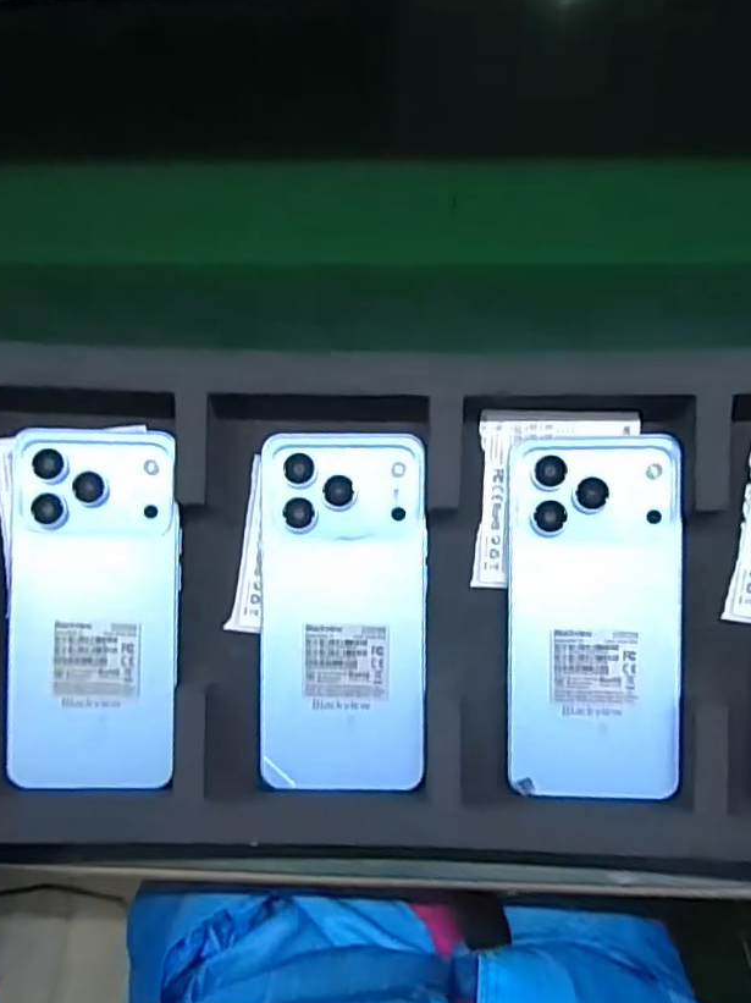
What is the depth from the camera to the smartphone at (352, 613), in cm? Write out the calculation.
Opposite edges: (343, 433), (343, 792)
True size across the line of sight: about 16.6 cm
Size in pixels = 792 - 433 = 359 px
Focal length: about 700 px
Depth = focal length * true size / size in pixels = 700 * 16.6 / 359 = 32.4 cm
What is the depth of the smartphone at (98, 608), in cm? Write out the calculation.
Opposite edges: (82, 427), (100, 791)
True size across the line of sight: about 16.8 cm
Size in pixels = sqrt((100 - 82)^2 + (791 - 427)^2) = 364 px
Depth = focal length * true size / size in pixels = 700 * 16.8 / 364 = 32.3 cm
